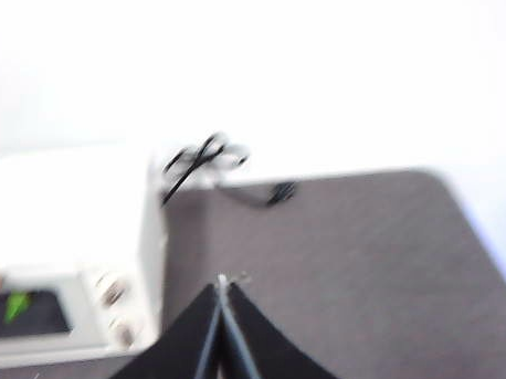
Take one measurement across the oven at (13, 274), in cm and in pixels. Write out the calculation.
True size ≈ 28.2 cm
Endpoints: (1, 155), (22, 364)
Apparent size = √((22 - 1)² + (364 - 155)²) = 210 px
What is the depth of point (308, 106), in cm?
85.6
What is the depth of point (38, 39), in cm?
75.9
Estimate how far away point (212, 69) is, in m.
0.81
